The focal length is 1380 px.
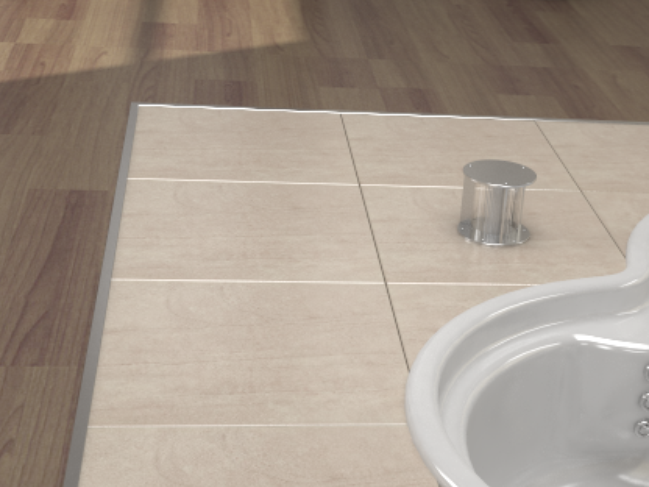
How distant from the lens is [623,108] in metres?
3.66

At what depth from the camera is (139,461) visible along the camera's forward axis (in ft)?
6.51

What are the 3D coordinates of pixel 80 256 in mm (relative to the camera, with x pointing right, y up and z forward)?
(-442, -23, 2602)

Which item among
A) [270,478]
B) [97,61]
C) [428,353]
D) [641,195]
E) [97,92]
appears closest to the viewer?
[270,478]

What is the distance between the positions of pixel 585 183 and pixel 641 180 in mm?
147

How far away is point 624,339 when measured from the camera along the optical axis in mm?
2504

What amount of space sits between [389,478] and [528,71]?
2.19 meters

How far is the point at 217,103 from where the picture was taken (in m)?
3.48

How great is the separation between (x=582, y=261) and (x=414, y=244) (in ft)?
1.10

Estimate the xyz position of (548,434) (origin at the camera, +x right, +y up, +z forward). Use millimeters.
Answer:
(417, -357, 2567)

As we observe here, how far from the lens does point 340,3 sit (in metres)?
4.53

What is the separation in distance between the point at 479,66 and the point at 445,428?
1.95 meters

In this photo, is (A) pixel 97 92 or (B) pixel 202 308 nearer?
(B) pixel 202 308

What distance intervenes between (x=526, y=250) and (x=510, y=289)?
196 millimetres

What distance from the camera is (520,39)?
4262mm

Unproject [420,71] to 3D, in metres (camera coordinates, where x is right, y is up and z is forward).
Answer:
(0.27, 0.48, 3.86)

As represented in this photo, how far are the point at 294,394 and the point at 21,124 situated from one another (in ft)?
4.44

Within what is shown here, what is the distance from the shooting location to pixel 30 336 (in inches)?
90.9

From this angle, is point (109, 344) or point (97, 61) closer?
point (109, 344)

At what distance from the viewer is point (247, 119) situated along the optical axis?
338cm

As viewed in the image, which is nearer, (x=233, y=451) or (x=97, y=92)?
(x=233, y=451)

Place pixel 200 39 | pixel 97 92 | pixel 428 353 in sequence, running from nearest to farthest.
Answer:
1. pixel 428 353
2. pixel 97 92
3. pixel 200 39

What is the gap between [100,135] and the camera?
10.5 feet
